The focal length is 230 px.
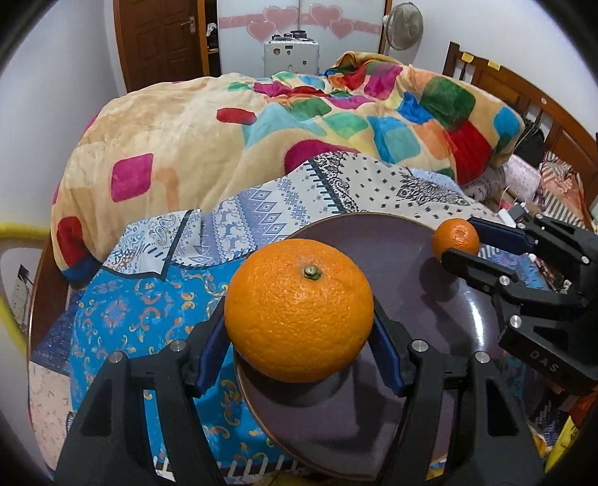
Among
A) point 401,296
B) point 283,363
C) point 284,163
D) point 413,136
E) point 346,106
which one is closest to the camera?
point 283,363

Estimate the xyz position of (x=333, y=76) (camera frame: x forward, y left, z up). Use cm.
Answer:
(75.9, -13.7, 67.2)

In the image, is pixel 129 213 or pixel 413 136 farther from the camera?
pixel 413 136

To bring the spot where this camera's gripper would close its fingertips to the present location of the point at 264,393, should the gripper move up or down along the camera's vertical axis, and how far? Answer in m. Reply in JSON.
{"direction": "down", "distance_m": 0.051}

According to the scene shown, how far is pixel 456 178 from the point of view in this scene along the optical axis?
42.5 cm

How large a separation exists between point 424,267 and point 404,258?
0.019 meters

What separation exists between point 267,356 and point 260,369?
1.2cm

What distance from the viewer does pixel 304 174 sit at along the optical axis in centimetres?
29.1

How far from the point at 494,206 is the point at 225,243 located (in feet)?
2.440

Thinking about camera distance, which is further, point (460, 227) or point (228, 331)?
point (460, 227)

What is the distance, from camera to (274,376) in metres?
0.077

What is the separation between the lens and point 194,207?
30.1 cm

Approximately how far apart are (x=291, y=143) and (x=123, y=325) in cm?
29.3

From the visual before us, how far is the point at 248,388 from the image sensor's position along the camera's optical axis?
0.349 feet

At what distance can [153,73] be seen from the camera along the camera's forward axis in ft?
4.713

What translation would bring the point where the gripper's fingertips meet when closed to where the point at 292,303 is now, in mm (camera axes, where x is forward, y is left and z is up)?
(-57, 2, 14)

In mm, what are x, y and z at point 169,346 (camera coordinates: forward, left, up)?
(66, 46, -38)

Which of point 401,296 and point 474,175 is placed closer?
point 401,296

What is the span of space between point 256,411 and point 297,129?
339 millimetres

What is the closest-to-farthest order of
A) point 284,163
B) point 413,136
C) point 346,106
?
point 284,163 < point 413,136 < point 346,106

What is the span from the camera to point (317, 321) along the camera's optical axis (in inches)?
2.83

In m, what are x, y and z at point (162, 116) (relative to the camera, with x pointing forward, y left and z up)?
(0.394, 0.310, 0.280)

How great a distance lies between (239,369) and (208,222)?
0.736 feet

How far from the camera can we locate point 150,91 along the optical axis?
45.3 centimetres

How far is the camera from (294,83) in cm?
68.2

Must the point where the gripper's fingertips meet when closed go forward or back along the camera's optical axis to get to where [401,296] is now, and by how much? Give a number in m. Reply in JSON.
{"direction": "forward", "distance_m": 0.026}

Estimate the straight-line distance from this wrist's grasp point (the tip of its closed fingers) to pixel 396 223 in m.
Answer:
0.109
